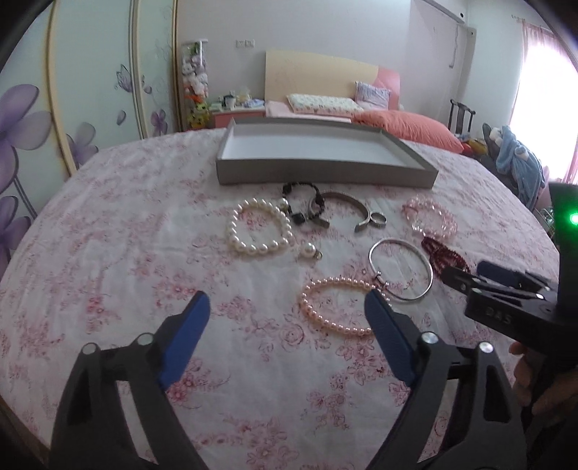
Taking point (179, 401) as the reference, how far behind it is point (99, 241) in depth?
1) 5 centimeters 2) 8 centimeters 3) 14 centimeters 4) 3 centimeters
2
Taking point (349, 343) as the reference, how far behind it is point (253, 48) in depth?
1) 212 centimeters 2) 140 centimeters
2
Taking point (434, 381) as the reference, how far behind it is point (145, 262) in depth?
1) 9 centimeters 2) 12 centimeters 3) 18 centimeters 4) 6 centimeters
2
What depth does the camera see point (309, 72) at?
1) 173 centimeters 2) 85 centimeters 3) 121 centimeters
1
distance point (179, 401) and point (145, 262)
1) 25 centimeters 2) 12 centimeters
2
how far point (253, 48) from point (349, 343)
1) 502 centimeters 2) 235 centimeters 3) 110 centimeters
2
